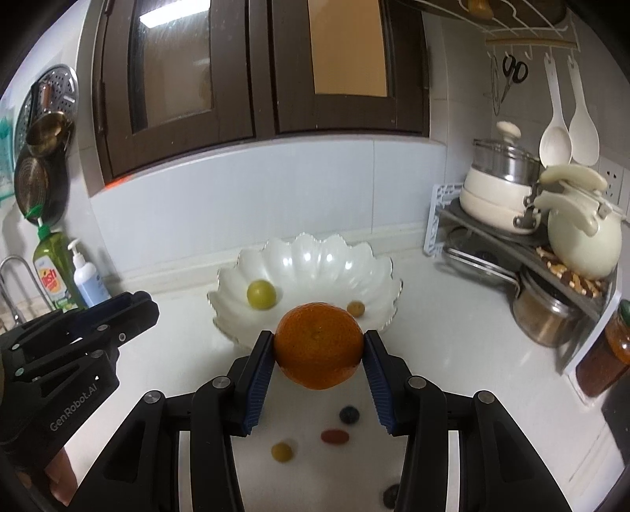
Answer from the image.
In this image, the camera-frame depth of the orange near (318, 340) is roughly 10.3 cm.
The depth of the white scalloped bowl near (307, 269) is 45.8 cm.
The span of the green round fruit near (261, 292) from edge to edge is 4.7 cm.
